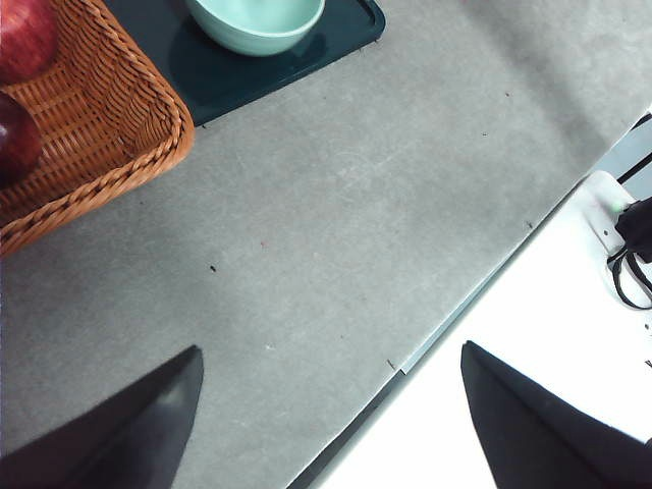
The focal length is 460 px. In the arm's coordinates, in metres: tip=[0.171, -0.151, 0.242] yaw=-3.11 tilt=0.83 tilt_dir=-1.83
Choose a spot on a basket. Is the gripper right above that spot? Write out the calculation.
Basket: at (113, 131)
Going straight down, the gripper lands at: (239, 419)
Gap right in the picture ≈ -0.112 m
Gap up in the picture ≈ 0.198 m
Picture right, in the arm's axes = (cos(yaw), sin(yaw)) = (cos(-3.11), sin(-3.11)) = (-1.000, -0.032)
Picture up, in the arm's axes = (-sin(yaw), cos(yaw)) = (0.032, -1.000)
Move = gap right × picture right + gap up × picture up = -0.112 × (-1.000, -0.032) + 0.198 × (0.032, -1.000) = (0.118, -0.194) m
New position = tip + move = (0.171, -0.151) + (0.118, -0.194) = (0.289, -0.345) m
Distance to move = √(0.118² + (-0.194)²) = 0.227 m
Lined up (within 0.02 m)? 0.227 ≥ 0.02, so no
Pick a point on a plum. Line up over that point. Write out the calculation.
Plum: at (11, 139)
Going straight down, the gripper lands at: (239, 419)
Gap right in the picture ≈ -0.151 m
Gap up in the picture ≈ 0.146 m
Picture right, in the arm's axes = (cos(yaw), sin(yaw)) = (cos(-3.11), sin(-3.11)) = (-1.000, -0.032)
Picture up, in the arm's axes = (-sin(yaw), cos(yaw)) = (0.032, -1.000)
Move = gap right × picture right + gap up × picture up = -0.151 × (-1.000, -0.032) + 0.146 × (0.032, -1.000) = (0.156, -0.141) m
New position = tip + move = (0.171, -0.151) + (0.156, -0.141) = (0.327, -0.292) m
Distance to move = √(0.156² + (-0.141)²) = 0.210 m
Lined up before moving (within 0.02 m)? 0.210 ≥ 0.02, so no
